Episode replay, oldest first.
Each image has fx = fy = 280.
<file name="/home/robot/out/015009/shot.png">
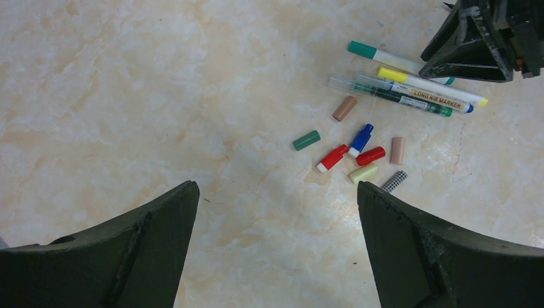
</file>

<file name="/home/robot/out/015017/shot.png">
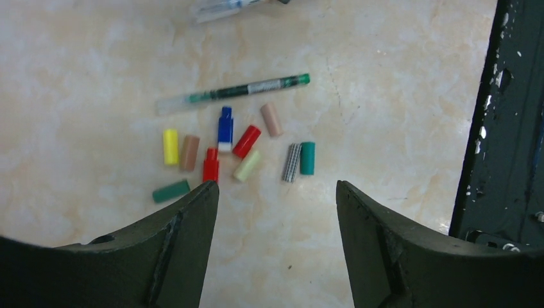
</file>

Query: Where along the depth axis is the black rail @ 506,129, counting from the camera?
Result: Its depth is about 0.28 meters.
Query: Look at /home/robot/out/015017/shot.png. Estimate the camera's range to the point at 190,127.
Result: Its depth is about 0.25 meters.
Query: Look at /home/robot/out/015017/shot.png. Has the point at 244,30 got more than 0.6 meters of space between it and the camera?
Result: no
